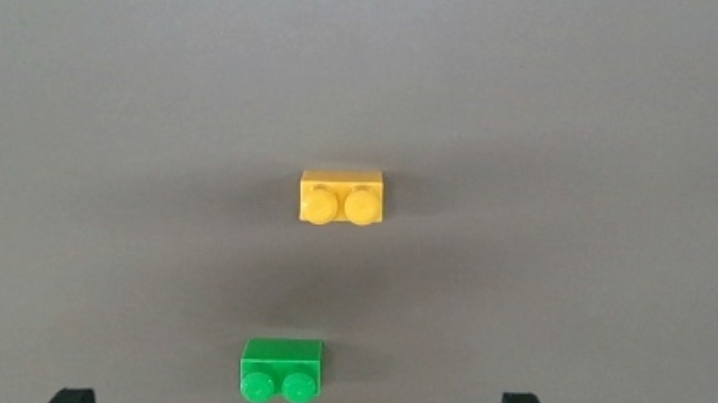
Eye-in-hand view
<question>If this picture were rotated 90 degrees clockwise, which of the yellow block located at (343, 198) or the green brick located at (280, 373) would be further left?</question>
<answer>the green brick</answer>
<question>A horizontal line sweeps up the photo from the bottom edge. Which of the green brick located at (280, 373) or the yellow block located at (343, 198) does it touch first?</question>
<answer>the green brick</answer>
